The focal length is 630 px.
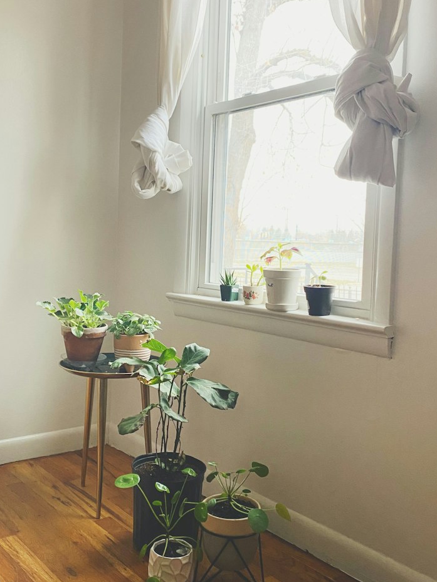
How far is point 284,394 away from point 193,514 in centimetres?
52

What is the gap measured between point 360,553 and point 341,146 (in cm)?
133

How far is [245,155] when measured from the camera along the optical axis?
256 centimetres

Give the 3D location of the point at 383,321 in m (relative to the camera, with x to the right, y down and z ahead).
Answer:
(0.50, 0.09, 1.94)

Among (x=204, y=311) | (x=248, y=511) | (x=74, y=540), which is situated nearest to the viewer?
(x=248, y=511)

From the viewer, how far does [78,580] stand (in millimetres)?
1962

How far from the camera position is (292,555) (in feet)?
7.15

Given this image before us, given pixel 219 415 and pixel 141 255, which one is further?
pixel 141 255

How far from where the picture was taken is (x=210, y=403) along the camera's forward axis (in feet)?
6.42

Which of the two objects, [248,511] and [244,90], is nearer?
[248,511]

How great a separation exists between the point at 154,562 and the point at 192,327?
1.02 m

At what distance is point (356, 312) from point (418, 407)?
0.37 metres

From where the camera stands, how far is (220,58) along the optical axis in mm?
2668

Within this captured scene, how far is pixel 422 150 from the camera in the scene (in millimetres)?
1848

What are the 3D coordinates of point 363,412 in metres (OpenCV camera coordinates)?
(0.45, 0.38, 2.01)

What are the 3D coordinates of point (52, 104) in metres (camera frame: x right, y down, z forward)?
(-0.78, -0.88, 2.90)

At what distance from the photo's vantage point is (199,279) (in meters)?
2.74

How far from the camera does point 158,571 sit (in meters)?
1.90

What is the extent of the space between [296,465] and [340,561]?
329 millimetres

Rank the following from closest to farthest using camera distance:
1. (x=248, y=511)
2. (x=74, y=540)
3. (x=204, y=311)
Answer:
(x=248, y=511) → (x=74, y=540) → (x=204, y=311)

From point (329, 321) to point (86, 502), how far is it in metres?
1.25

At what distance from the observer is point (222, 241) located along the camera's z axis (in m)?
2.69

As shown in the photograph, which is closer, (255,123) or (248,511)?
(248,511)
